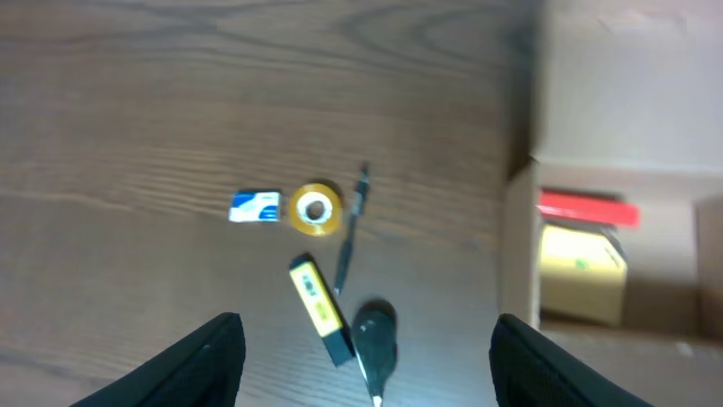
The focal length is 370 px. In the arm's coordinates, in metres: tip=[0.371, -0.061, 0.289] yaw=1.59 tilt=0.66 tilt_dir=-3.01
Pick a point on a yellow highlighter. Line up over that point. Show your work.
Yellow highlighter: pixel (330, 326)
Spot straight below the gripper: (386, 293)
Offset right in the image ≈ -0.056 m
Offset up in the image ≈ -0.033 m
Image right, in the arm's axes = (cos(yaw), sin(yaw)) = (cos(1.59), sin(1.59)) = (-0.019, 1.000)
Image up, in the arm's axes = (-sin(yaw), cos(yaw)) = (-1.000, -0.019)
Move = offset right · image right + offset up · image up = -0.056 · (-0.019, 1.000) + (-0.033) · (-1.000, -0.019) = (0.034, -0.055) m
New position = tip + move = (0.371, -0.061) + (0.034, -0.055) = (0.405, -0.116) m
Distance to move = √(0.034² + (-0.055)²) = 0.065 m
Lined up before the move (within 0.02 m)? 0.065 ≥ 0.02, so no
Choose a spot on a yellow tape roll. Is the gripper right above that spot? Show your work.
Yellow tape roll: pixel (314, 205)
Spot straight below the gripper: (386, 293)
Offset right in the image ≈ -0.079 m
Offset up in the image ≈ 0.095 m
Image right, in the arm's axes = (cos(yaw), sin(yaw)) = (cos(1.59), sin(1.59)) = (-0.019, 1.000)
Image up, in the arm's axes = (-sin(yaw), cos(yaw)) = (-1.000, -0.019)
Move = offset right · image right + offset up · image up = -0.079 · (-0.019, 1.000) + 0.095 · (-1.000, -0.019) = (-0.093, -0.081) m
New position = tip + move = (0.371, -0.061) + (-0.093, -0.081) = (0.278, -0.142) m
Distance to move = √((-0.093)² + (-0.081)²) = 0.123 m
Lined up (within 0.02 m)? 0.123 ≥ 0.02, so no
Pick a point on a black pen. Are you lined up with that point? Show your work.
Black pen: pixel (363, 184)
Spot straight below the gripper: (386, 293)
Offset right in the image ≈ -0.025 m
Offset up in the image ≈ 0.115 m
Image right, in the arm's axes = (cos(yaw), sin(yaw)) = (cos(1.59), sin(1.59)) = (-0.019, 1.000)
Image up, in the arm's axes = (-sin(yaw), cos(yaw)) = (-1.000, -0.019)
Move = offset right · image right + offset up · image up = -0.025 · (-0.019, 1.000) + 0.115 · (-1.000, -0.019) = (-0.115, -0.027) m
New position = tip + move = (0.371, -0.061) + (-0.115, -0.027) = (0.256, -0.088) m
Distance to move = √((-0.115)² + (-0.027)²) = 0.118 m
Lined up (within 0.02 m)? 0.118 ≥ 0.02, so no
